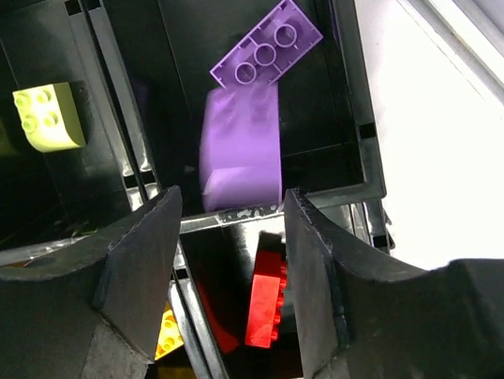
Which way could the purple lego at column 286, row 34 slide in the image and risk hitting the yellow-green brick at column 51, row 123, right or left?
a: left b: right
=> a
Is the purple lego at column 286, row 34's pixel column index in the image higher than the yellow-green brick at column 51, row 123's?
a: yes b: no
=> a
